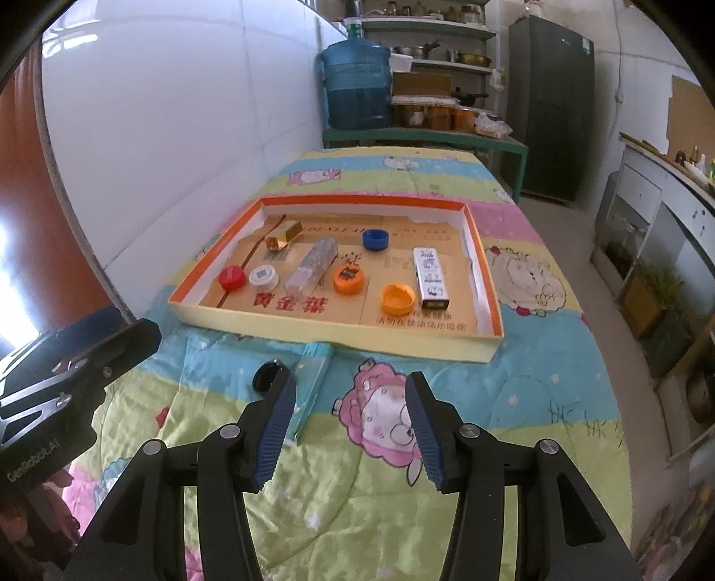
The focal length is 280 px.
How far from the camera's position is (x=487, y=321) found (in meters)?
0.211

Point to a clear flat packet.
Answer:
(311, 380)

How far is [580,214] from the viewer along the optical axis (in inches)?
59.31

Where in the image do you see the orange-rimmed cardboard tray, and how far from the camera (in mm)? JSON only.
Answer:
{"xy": [339, 333], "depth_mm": 202}

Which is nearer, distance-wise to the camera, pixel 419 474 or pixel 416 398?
pixel 416 398

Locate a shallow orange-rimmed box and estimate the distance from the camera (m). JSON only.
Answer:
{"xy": [485, 286], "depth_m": 0.229}

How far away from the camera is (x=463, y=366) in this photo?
0.650 feet

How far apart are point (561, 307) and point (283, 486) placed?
0.989 feet

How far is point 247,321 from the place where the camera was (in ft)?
0.704

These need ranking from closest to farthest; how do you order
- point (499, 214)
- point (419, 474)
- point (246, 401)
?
point (419, 474), point (246, 401), point (499, 214)

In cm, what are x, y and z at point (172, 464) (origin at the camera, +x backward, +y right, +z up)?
(-6.1, -5.5, -4.9)

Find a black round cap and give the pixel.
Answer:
(267,377)

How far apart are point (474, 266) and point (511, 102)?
2.097m

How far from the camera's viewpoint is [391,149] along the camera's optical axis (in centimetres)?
66.3

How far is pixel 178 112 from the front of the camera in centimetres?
25.9

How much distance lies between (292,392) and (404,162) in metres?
0.611

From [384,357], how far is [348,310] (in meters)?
0.060

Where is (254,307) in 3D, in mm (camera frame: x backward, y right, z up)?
(-258, -96, -2)

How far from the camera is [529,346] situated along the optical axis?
0.672 feet

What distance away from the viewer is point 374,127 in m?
0.889
